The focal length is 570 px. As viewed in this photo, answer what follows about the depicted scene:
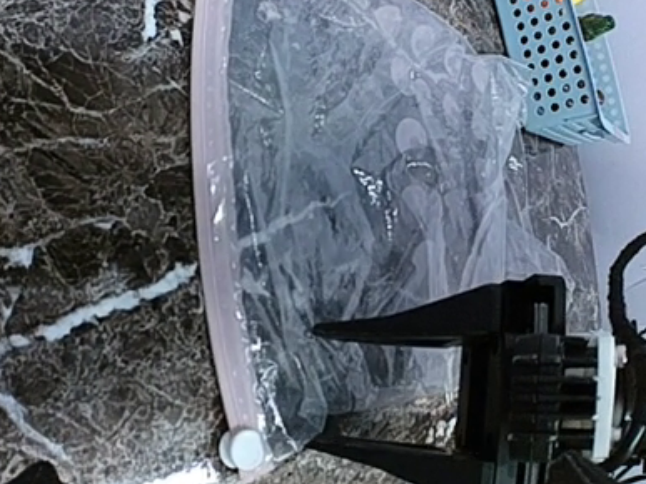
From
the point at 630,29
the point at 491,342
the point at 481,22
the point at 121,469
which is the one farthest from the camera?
the point at 630,29

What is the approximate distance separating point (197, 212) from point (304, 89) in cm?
9.6

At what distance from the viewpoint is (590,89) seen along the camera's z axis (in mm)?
484

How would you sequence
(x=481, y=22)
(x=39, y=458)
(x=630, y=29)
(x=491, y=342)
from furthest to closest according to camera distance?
(x=630, y=29), (x=481, y=22), (x=491, y=342), (x=39, y=458)

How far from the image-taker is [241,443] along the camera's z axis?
207 millimetres

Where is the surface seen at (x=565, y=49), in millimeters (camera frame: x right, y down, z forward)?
(234, -180, 494)

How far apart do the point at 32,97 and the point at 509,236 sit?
1.283 ft

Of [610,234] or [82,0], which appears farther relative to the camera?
[610,234]

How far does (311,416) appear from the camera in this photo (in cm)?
24.5

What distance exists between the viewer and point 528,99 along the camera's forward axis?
0.520 metres

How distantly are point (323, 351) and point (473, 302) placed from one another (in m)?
0.075

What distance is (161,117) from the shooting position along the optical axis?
203mm

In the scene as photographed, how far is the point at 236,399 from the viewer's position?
21.2 centimetres

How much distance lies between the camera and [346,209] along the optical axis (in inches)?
11.27

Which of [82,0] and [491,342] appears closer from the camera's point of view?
[82,0]

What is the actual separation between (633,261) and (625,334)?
0.616m

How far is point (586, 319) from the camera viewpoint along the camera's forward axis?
64.9 centimetres

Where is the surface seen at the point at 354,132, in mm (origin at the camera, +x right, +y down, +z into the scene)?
(17, -58, 300)

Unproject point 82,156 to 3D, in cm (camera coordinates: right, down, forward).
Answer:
(-7.9, -2.7, 17.5)

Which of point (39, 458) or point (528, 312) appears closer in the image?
point (39, 458)

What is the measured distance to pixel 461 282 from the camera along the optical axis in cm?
37.5

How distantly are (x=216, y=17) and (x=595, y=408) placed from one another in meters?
0.224
